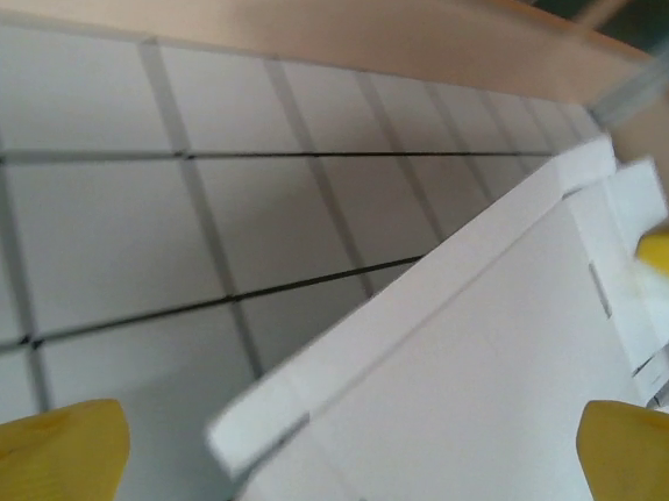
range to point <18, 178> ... 0.238 m
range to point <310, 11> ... 0.358 m
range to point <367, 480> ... 0.189 m
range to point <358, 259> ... 0.334 m
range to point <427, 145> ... 0.448 m
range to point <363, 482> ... 0.189 m
